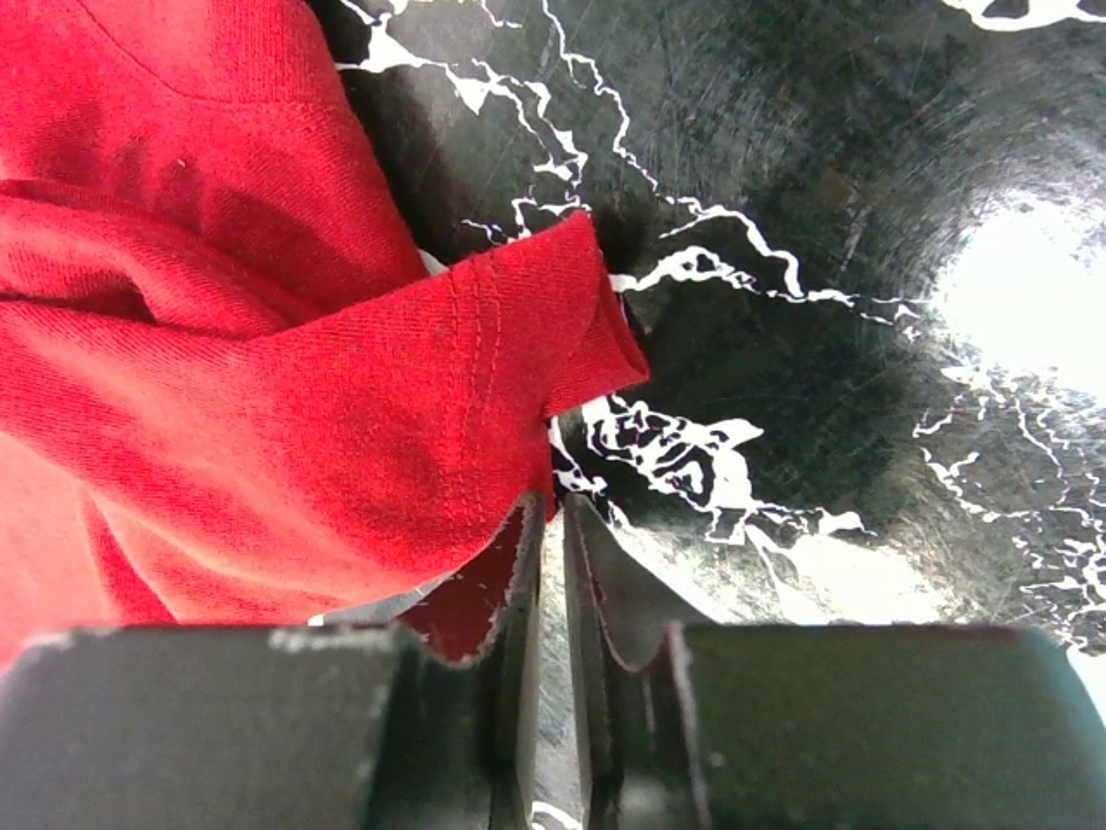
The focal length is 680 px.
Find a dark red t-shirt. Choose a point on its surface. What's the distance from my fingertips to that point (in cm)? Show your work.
Where the fingertips would meet: pixel (551, 510), depth ≈ 14.9 cm
Dark red t-shirt: pixel (260, 398), depth ≈ 11.8 cm
Forward = object depth - fingertip depth = 11.8 - 14.9 = -3.1 cm
Right of the fingertips ≈ -5.1 cm
Down from the fingertips ≈ -2.4 cm
Distance = √(forward² + right² + down²) = √((-3.1)² + (-5.1)² + (-2.4)²) = 6.4 cm
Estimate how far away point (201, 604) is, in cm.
15.7
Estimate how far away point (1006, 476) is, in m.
0.114
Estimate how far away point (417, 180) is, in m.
0.137
